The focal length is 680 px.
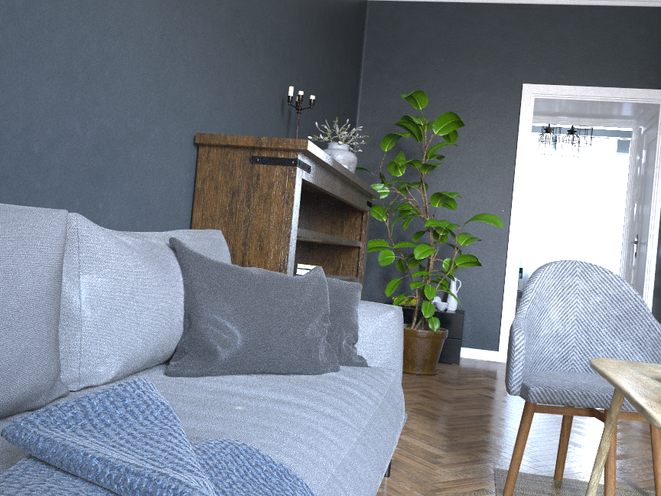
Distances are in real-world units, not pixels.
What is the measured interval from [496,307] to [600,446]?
3.95 m

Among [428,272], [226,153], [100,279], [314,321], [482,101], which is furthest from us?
[482,101]

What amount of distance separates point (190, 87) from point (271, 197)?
1.70ft

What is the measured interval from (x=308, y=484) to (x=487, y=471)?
1.58 metres

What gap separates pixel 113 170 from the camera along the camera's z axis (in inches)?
83.8

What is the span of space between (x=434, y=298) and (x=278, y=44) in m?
2.56

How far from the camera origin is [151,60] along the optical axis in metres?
2.30

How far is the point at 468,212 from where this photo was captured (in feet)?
18.4

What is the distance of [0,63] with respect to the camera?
1.61 meters

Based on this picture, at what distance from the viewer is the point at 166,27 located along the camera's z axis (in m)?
2.38

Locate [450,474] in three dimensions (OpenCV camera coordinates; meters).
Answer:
(0.43, 0.82, 2.43)

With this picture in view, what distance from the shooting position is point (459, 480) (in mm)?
2372

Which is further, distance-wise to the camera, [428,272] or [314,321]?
[428,272]

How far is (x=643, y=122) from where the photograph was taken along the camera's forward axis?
5.98 meters

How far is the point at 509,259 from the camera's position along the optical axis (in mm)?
5481

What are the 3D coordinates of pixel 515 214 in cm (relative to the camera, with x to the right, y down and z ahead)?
(151, -27, 548)

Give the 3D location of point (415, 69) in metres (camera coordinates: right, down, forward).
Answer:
(0.72, -1.51, 5.72)

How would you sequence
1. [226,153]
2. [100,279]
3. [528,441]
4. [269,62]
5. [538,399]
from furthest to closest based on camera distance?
[269,62] > [528,441] > [226,153] > [538,399] > [100,279]

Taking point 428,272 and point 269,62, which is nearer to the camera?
point 269,62

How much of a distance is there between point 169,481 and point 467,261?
12.6 feet

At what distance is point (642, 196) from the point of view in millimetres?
5990

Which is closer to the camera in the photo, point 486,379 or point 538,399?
point 538,399

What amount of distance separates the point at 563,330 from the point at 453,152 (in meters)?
3.39
